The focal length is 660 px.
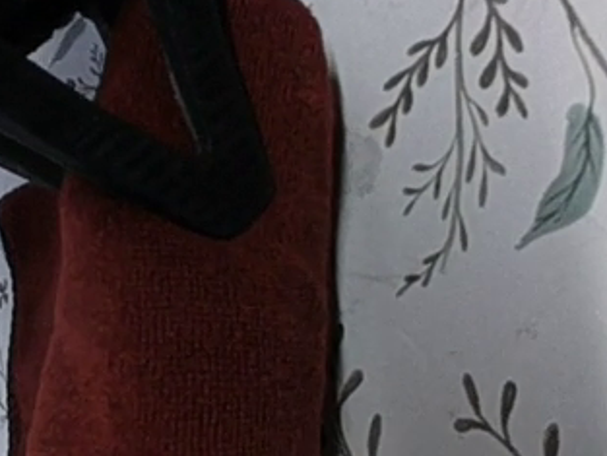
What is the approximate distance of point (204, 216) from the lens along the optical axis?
11.7 centimetres

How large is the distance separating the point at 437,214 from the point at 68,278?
0.07 meters

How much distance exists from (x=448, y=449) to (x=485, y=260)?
0.04 m

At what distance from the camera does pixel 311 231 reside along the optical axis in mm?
132

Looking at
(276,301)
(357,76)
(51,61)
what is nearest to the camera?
(276,301)

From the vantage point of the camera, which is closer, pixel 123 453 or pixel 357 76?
pixel 123 453

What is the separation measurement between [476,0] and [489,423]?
0.279 ft

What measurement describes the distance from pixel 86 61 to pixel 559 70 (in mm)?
181

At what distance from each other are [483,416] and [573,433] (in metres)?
0.02

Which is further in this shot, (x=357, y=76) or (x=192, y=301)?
(x=357, y=76)

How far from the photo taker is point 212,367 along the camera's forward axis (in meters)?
0.11

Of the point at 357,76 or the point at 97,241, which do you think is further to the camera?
the point at 357,76

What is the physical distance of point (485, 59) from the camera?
127mm

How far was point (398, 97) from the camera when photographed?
5.53 inches

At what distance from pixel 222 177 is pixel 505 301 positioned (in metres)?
0.06

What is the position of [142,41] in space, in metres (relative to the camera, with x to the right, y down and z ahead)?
(-0.032, -0.037, 0.127)

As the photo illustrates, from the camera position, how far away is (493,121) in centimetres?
12.5

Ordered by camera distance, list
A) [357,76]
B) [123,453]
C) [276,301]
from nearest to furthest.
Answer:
[123,453] → [276,301] → [357,76]

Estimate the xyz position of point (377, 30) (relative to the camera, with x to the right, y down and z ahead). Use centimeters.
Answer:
(1.7, -4.5, 14.7)

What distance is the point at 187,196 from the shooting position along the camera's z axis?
115 millimetres

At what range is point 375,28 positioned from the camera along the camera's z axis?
14.7 centimetres

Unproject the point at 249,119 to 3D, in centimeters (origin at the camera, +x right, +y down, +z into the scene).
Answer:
(-1.0, -2.0, 12.2)

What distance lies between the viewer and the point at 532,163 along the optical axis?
0.12 meters
